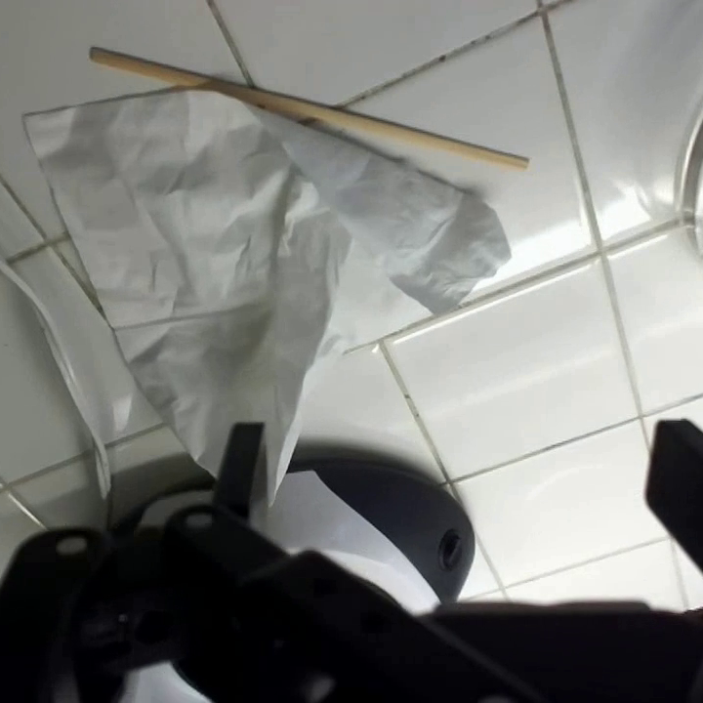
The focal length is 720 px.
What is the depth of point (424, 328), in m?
0.35
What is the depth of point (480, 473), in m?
0.42
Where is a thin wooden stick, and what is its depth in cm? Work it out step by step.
Location: (288, 105)
Edge pixels: (89, 55), (526, 166)
Size in the image = sqrt((526 - 89)^2 + (166 - 55)^2) = 451 px
Actual size ≈ 18.3 cm
Depth = focal length * actual size / size in the image = 720 * 18.3 / 451 = 29.2 cm
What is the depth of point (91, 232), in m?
0.32
